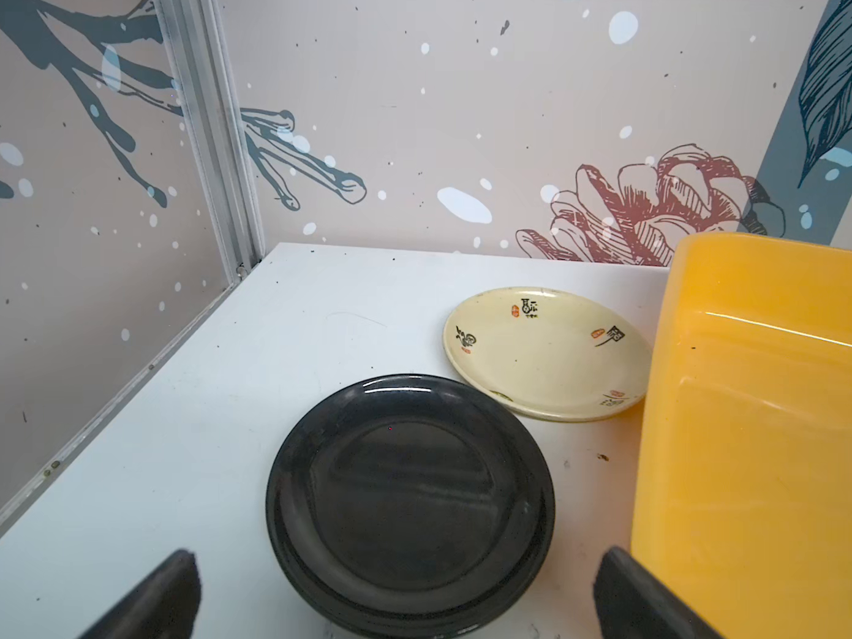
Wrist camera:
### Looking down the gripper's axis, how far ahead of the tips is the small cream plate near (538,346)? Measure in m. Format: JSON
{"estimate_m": 0.228}

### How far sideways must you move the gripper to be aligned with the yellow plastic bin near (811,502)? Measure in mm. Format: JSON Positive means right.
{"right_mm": 220}

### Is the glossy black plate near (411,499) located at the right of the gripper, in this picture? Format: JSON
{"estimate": true}

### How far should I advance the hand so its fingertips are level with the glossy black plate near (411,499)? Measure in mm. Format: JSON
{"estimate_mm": 103}

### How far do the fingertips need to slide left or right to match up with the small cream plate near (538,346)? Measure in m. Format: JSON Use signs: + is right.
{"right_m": 0.118}

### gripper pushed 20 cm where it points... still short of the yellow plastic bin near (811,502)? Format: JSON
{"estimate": false}

